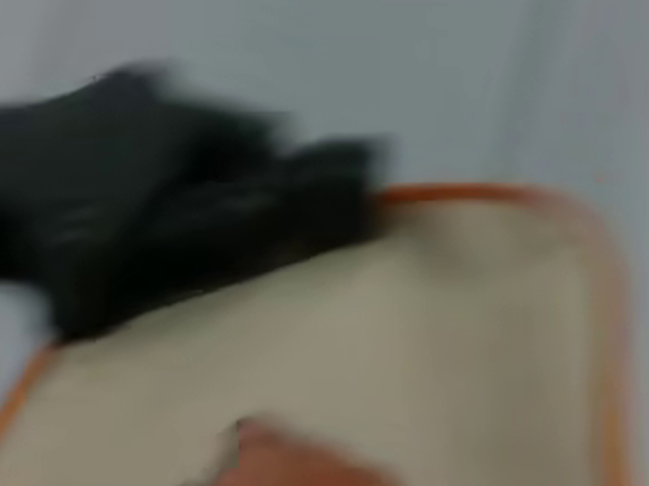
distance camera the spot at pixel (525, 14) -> Around 81.3 cm.
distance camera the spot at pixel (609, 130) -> Around 79.5 cm.
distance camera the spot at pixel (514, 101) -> Around 81.4 cm.
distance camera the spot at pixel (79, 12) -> Around 87.5 cm.
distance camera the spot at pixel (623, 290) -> Around 77.4 cm.
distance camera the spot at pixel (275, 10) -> Around 84.8 cm.
